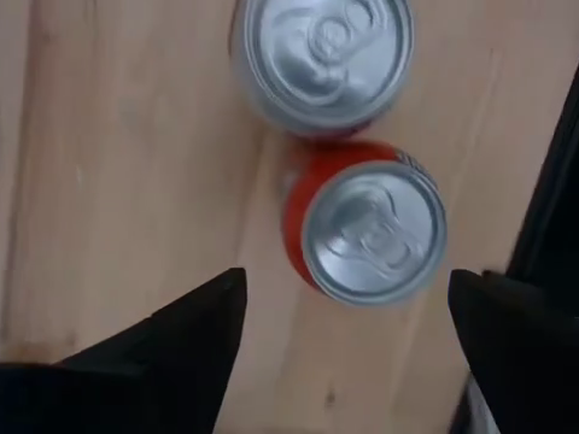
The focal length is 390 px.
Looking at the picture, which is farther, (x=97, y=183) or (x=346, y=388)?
(x=346, y=388)

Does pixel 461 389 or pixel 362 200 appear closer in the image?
pixel 362 200

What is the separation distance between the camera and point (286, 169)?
0.250 meters

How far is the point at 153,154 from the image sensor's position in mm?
242

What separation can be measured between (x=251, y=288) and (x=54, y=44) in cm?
18.3

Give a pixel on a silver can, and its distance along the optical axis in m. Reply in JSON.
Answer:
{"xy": [325, 54], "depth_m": 0.122}

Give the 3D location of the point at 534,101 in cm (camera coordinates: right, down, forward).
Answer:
(16.7, -7.9, 25.4)

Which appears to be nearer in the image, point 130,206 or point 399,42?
point 399,42

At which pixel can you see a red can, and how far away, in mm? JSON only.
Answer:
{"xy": [373, 235], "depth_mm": 137}

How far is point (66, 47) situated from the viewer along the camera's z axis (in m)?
0.225

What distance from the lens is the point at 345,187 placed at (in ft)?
0.435

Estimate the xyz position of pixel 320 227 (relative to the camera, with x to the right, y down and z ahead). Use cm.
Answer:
(1.1, 0.4, 13.5)

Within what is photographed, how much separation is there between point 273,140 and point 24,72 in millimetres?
142

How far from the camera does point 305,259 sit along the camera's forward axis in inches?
5.47

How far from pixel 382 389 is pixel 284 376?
0.079 m

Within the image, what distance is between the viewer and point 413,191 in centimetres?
13.6

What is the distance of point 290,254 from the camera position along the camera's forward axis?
15.1 cm

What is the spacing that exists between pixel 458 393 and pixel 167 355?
31.1 centimetres

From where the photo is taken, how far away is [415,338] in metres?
0.288
